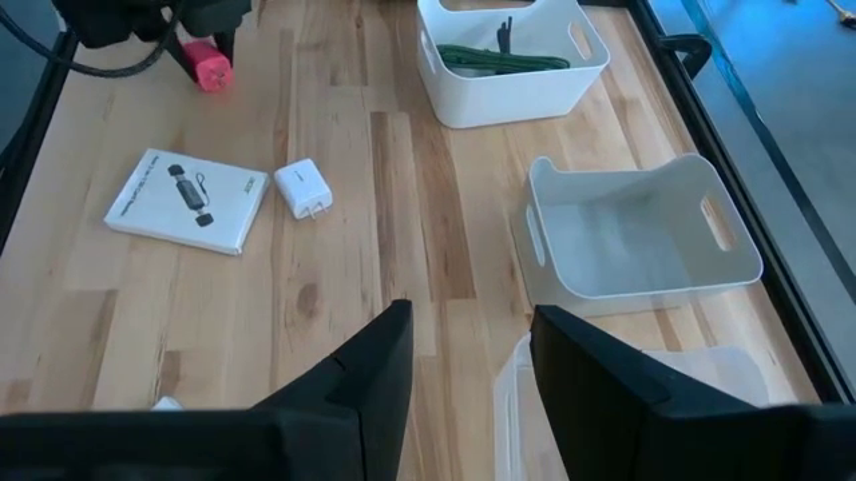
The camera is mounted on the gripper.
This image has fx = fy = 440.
Right now, the block is 433 mm from the gripper tips.
